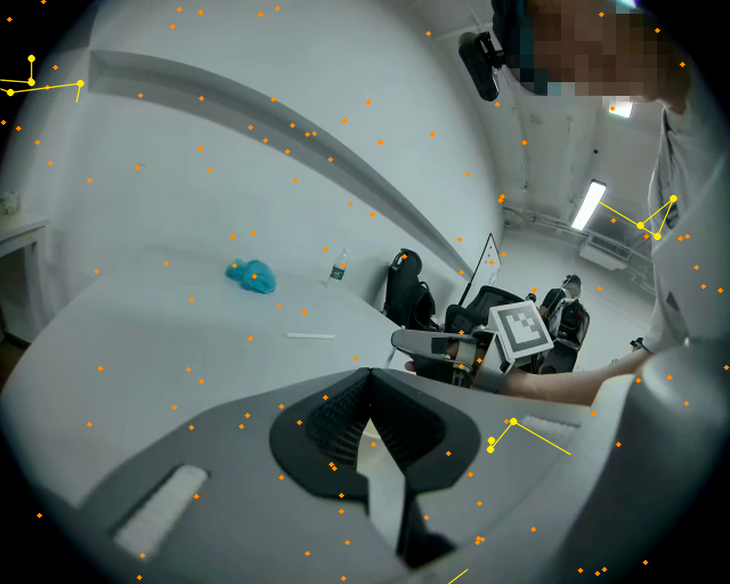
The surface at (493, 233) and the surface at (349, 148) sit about three thousand two hundred twenty-three millimetres from each other.
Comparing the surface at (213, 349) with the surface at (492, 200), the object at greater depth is the surface at (492, 200).
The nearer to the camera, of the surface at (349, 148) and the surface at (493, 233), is the surface at (349, 148).
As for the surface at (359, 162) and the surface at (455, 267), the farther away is the surface at (455, 267).
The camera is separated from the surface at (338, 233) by one thousand ninety-eight millimetres.
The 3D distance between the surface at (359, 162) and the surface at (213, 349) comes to one thousand ninety-two millimetres.
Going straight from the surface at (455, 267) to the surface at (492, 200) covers one thousand three hundred twenty-seven millimetres.
